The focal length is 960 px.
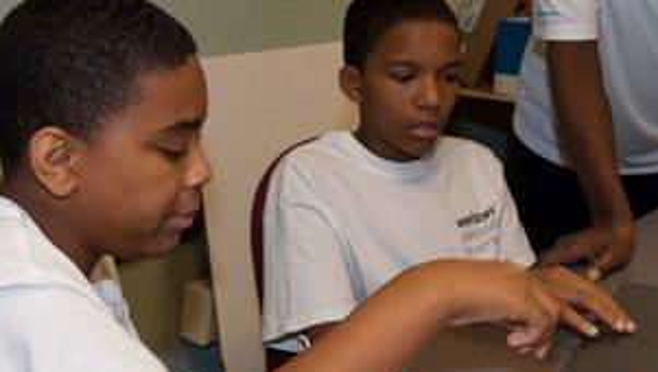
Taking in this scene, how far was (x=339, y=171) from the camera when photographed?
1476mm

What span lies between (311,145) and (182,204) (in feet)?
2.08

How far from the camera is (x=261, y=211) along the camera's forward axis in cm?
146

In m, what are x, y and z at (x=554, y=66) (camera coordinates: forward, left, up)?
(1.65, -0.39, 0.21)

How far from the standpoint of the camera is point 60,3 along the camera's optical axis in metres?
0.90

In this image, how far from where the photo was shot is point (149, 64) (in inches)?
34.6

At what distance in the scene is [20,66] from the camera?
883 mm

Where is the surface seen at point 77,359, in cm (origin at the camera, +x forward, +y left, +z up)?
(72, 18, -13)

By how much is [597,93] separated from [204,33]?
103cm

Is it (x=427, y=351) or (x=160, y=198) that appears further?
(x=427, y=351)

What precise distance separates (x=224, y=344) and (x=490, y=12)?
145 cm

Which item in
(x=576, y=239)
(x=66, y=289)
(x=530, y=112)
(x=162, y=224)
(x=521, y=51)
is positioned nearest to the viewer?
(x=66, y=289)

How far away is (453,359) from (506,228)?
1.69 ft

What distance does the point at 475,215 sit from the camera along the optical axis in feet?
5.16

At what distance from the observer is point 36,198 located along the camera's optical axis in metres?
0.88

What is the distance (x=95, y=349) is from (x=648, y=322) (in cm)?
75

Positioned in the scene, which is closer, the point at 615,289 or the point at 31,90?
the point at 31,90

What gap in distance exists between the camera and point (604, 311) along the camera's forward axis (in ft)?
3.69

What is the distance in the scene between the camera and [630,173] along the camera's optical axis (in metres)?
1.96

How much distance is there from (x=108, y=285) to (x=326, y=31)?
5.68 ft

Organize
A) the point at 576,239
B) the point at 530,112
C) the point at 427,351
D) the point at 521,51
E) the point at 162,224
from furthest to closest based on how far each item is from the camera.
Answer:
the point at 521,51 → the point at 530,112 → the point at 576,239 → the point at 427,351 → the point at 162,224

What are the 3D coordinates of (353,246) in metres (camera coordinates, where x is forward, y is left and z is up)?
(1.43, -0.04, -0.09)

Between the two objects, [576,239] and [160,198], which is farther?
[576,239]
